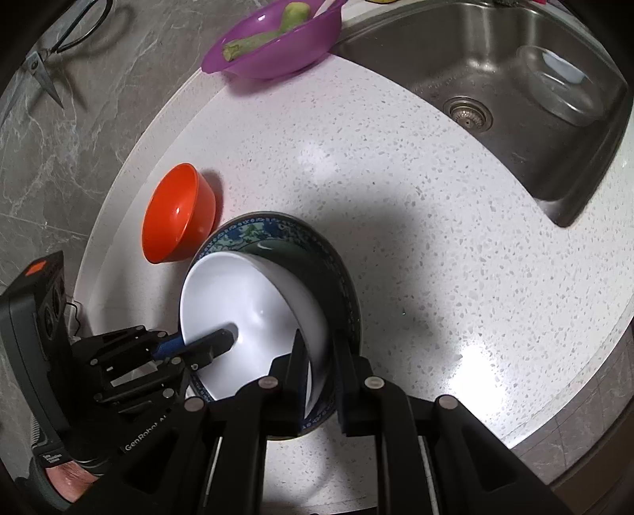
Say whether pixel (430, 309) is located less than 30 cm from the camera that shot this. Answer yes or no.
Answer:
yes
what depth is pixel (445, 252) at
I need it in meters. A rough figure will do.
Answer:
0.14 m
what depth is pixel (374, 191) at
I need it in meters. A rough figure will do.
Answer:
0.17 m
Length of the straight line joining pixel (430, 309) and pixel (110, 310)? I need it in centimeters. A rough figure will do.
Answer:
56 cm
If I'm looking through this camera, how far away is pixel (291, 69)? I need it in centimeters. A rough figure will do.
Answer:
21 cm
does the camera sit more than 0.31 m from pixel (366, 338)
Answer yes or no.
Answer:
no
